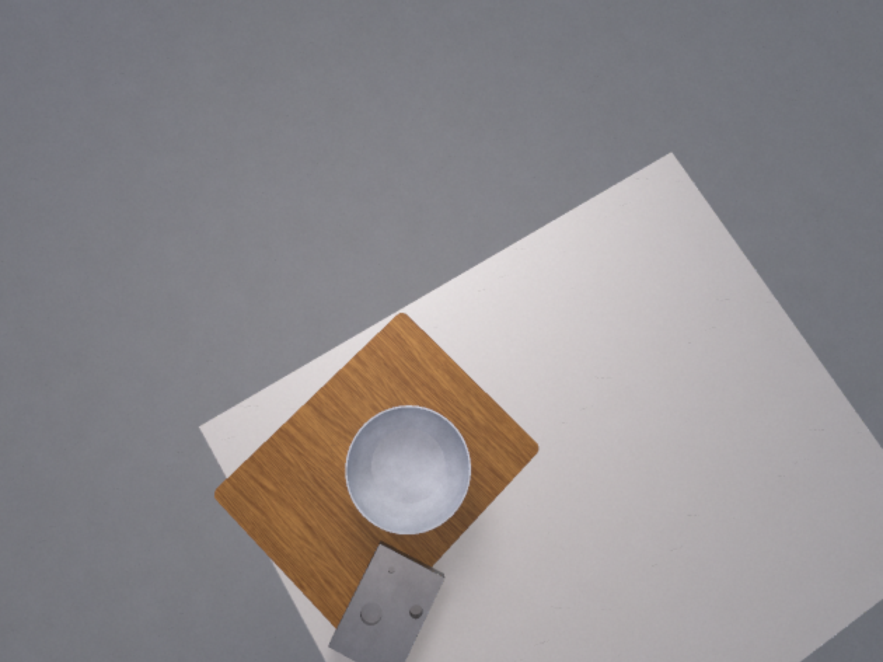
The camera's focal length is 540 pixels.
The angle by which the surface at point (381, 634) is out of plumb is 90°.
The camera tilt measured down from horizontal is 79°.
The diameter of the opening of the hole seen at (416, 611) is 0.02 metres.
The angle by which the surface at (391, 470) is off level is 0°.
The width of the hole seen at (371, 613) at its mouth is 0.03 metres.
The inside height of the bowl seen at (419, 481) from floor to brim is 0.06 metres.
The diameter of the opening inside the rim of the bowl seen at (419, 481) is 0.16 metres.
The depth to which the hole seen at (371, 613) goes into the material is 0.01 metres.
